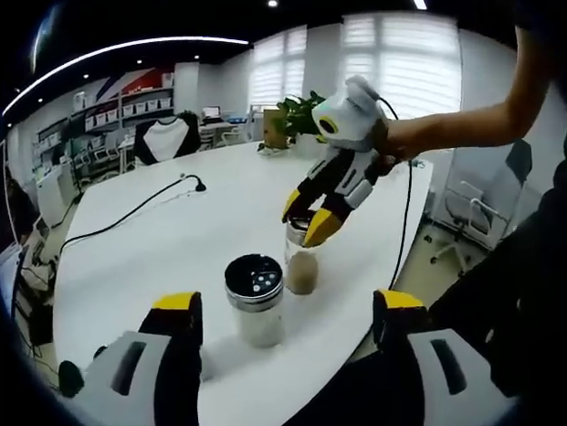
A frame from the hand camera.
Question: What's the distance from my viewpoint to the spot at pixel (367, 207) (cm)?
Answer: Its depth is about 54 centimetres.

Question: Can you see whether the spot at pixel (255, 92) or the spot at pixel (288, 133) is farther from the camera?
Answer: It would be the spot at pixel (255, 92).

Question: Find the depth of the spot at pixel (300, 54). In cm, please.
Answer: 239 centimetres from the camera.

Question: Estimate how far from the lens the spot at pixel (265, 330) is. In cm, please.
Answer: I'd say 18 centimetres.

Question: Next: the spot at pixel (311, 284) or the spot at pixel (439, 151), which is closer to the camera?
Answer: Pretty sure it's the spot at pixel (311, 284).

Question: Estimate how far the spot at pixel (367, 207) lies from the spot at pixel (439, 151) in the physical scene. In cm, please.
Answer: Estimated: 185 centimetres.

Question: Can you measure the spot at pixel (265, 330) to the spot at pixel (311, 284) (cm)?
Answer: Roughly 12 centimetres.

